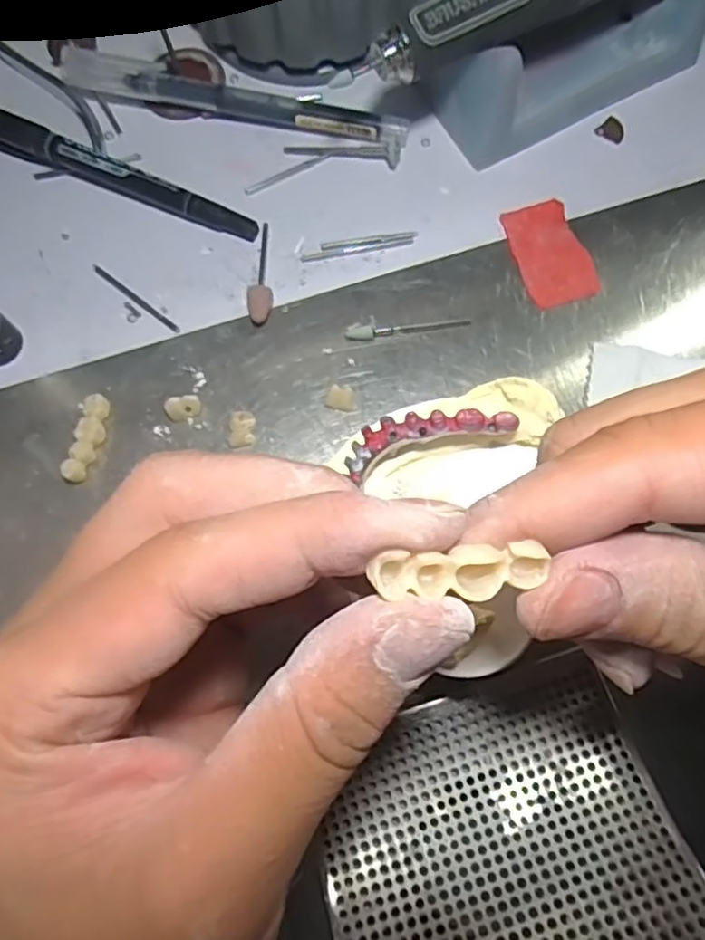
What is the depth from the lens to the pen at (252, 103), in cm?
26.2
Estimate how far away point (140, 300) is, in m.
0.25
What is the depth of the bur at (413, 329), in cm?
23.9
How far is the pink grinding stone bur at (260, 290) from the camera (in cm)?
24.7
